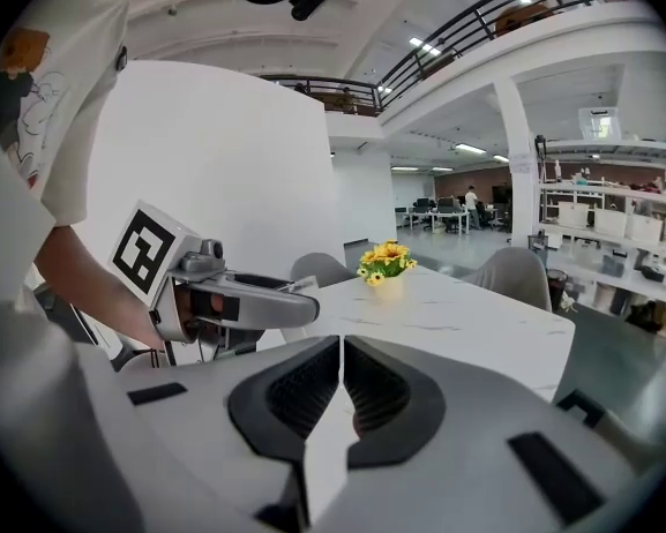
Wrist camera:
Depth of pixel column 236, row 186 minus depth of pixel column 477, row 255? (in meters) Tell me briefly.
-1.974 metres, approximately.
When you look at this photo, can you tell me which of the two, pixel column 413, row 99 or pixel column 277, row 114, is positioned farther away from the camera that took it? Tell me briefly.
Pixel column 413, row 99.
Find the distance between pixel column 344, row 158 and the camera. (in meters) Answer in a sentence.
Its depth is about 4.143 metres.
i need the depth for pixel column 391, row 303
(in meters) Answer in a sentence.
I'd say 0.514 metres.
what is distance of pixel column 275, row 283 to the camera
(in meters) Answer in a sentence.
It's about 0.217 metres away.
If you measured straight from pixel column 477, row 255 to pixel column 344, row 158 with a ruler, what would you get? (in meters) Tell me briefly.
Close to 3.951 metres.
